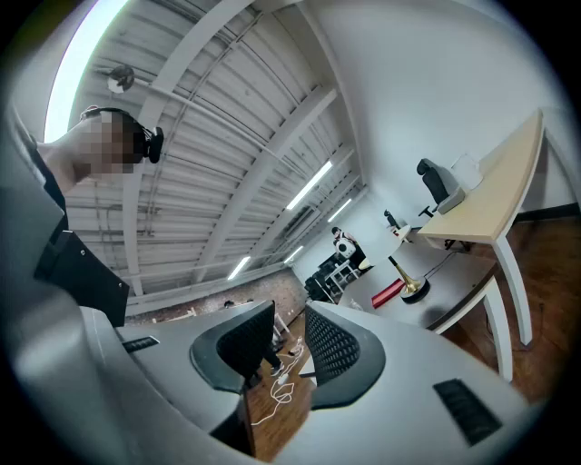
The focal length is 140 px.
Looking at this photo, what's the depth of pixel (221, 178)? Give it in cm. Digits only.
212
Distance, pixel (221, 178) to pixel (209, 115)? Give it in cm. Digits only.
103
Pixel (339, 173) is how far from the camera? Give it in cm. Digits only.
437
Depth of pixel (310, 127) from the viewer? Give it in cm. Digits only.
225
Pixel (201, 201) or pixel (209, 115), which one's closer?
pixel (209, 115)
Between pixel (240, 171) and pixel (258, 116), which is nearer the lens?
pixel (258, 116)
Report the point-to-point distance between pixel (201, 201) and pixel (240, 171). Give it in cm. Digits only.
89
